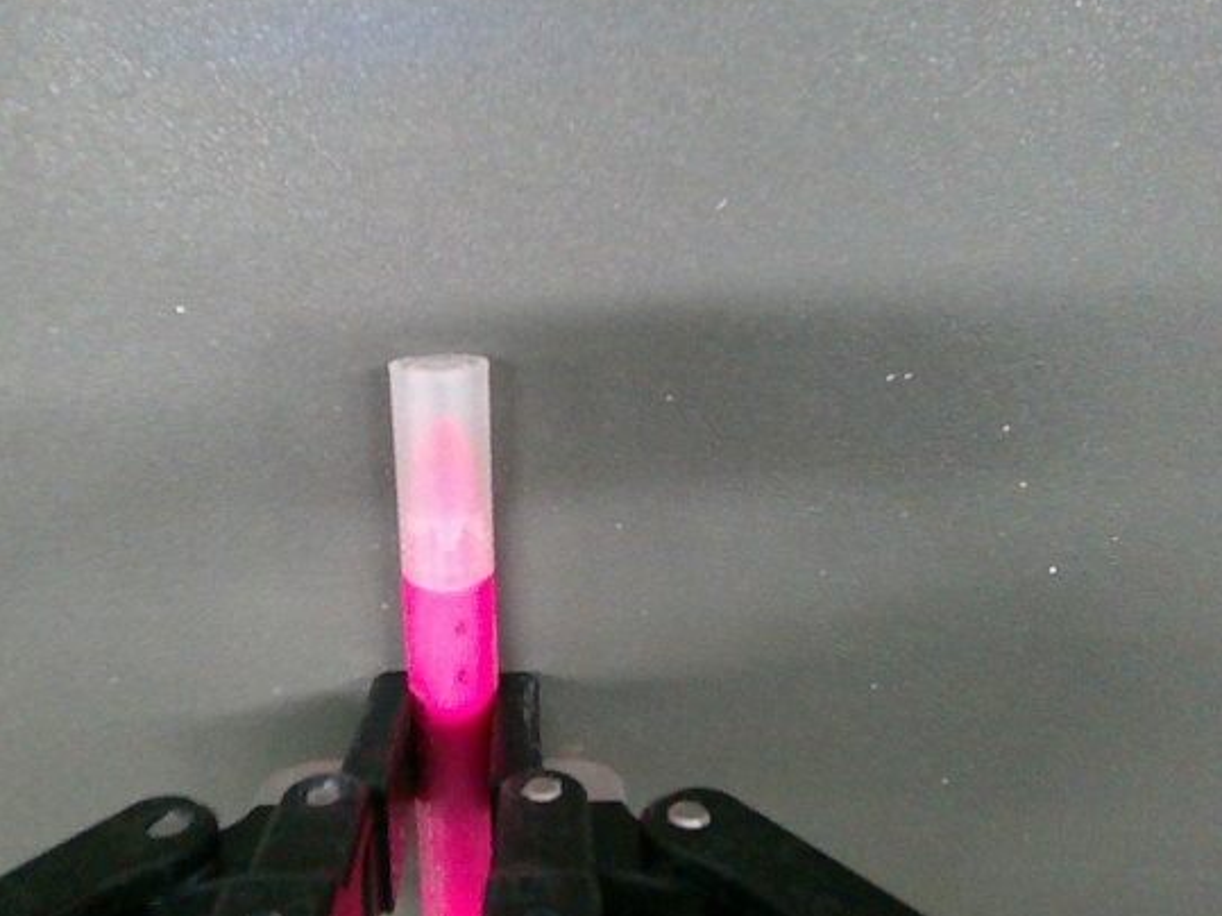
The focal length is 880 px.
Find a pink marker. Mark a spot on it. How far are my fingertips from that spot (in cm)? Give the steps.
Where the fingertips would meet: at (457, 766), depth ≈ 16.4 cm
Pink marker: at (438, 391), depth ≈ 13.4 cm
Ahead = object depth − fingertip depth = 13.4 − 16.4 = -3.0 cm
Right of the fingertips ≈ -0.1 cm
Down from the fingertips ≈ -6.9 cm
Straight-line distance = √(ahead² + right² + down²) = √((-3.0)² + (-0.1)² + (-6.9)²) = 7.5 cm
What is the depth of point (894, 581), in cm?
15.3
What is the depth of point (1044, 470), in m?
0.15
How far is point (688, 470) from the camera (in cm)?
14.8
